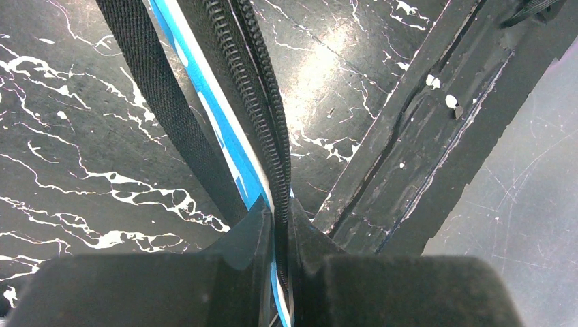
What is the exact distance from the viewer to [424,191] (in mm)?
351

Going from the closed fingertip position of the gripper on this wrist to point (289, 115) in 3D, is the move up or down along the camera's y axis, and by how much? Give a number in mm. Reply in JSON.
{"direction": "up", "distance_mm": 69}

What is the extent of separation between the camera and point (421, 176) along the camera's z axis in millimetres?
348

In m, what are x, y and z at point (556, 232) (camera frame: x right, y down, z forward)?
(0.390, 0.094, 0.417)

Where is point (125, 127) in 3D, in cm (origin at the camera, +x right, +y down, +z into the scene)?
(-14.2, -3.5, 26.5)

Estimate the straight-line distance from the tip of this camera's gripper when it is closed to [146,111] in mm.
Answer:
181

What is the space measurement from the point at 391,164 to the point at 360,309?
1.080ft

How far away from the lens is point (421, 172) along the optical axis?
0.347m

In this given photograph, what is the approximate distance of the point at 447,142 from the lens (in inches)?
13.54

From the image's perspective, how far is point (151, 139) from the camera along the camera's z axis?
27.2cm

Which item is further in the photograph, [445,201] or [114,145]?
[445,201]

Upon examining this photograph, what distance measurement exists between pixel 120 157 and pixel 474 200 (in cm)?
40.6

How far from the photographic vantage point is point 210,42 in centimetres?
10.4

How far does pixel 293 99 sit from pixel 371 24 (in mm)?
108

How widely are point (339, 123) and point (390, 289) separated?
287 millimetres

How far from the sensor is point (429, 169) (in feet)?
1.140

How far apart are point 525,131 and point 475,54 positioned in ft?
0.409

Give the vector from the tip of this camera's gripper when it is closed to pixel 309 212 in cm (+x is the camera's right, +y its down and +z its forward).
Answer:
(3.1, 3.3, 17.6)

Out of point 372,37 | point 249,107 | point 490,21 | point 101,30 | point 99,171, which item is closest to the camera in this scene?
point 249,107

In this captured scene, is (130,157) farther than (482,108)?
No

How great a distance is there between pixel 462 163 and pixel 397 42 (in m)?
0.166

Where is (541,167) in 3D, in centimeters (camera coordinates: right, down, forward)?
(33.8, 0.1, 38.2)

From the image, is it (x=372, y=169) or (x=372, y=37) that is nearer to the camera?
(x=372, y=37)

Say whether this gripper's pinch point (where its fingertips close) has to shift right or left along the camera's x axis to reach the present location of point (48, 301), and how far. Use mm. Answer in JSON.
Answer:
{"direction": "left", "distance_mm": 22}

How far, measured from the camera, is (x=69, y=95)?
9.84 inches

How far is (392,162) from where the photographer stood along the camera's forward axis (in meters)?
0.337

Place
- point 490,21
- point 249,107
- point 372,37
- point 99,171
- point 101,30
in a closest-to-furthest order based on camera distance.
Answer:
point 249,107 → point 101,30 → point 99,171 → point 372,37 → point 490,21
